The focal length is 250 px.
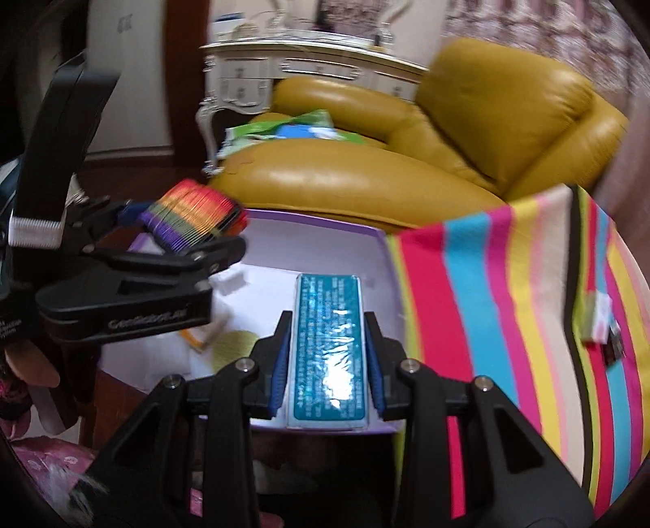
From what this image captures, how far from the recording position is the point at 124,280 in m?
0.065

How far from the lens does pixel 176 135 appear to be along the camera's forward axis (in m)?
1.227

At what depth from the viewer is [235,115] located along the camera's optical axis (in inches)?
42.72

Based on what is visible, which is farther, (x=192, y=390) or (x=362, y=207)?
(x=362, y=207)

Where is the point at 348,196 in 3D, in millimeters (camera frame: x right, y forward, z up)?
(23, 308, 75)

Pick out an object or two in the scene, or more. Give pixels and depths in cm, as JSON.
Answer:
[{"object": "teal packet", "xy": [327, 345], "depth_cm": 9.6}, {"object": "purple box", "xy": [382, 244], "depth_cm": 30.1}]

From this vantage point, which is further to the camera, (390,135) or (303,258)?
(390,135)

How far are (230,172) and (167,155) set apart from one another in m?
1.703

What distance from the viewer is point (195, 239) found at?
4.07 inches

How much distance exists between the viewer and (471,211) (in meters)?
0.337

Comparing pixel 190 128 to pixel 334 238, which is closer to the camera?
pixel 334 238

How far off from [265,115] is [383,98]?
0.451 meters

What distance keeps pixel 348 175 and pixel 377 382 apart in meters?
0.278

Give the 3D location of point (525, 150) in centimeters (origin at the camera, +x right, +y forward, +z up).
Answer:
(38.8, 35.1, 20.8)

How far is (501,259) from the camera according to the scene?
288 millimetres

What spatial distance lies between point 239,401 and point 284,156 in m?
0.304

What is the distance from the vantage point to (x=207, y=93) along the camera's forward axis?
0.973m

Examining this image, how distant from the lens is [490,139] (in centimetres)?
42.1
